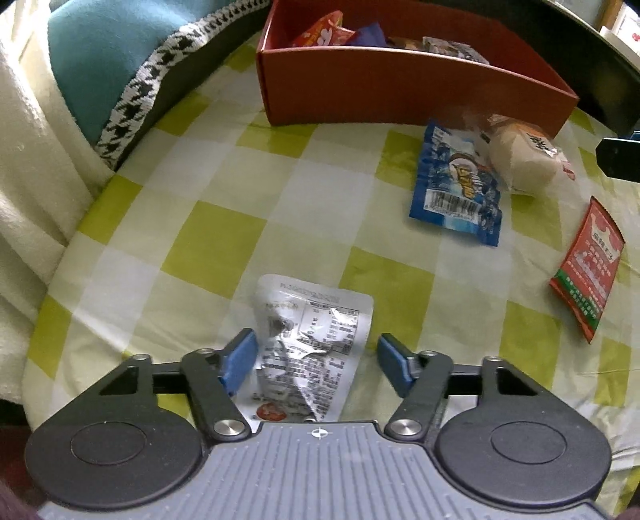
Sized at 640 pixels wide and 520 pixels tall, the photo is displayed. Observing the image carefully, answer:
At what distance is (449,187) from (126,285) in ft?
0.73

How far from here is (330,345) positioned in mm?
151

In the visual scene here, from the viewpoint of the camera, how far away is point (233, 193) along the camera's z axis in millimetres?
193

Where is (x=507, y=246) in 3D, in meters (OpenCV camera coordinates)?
(0.132, -0.016, 0.179)

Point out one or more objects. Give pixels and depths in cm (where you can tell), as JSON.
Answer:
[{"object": "silver snack packet", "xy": [310, 343], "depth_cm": 15.1}, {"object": "checked tablecloth", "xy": [248, 208], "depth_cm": 18.8}, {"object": "red sachet", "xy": [588, 270]}]

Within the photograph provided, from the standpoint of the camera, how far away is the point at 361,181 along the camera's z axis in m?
0.20

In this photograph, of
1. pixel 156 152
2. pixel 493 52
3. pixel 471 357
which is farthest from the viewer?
pixel 493 52

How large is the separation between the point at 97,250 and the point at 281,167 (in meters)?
0.15

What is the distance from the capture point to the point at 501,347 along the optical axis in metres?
0.15

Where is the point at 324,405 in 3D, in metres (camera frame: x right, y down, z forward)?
(0.003, 0.069, 0.141)

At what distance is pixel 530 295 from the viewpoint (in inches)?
6.55

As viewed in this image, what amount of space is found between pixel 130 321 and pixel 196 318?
0.05m

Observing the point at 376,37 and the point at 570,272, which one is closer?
the point at 570,272

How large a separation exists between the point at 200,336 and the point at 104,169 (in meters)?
0.15

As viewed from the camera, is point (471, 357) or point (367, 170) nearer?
point (471, 357)

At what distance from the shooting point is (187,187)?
0.642ft

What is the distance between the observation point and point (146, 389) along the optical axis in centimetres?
7.0

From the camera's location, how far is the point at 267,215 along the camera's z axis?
18.6 centimetres
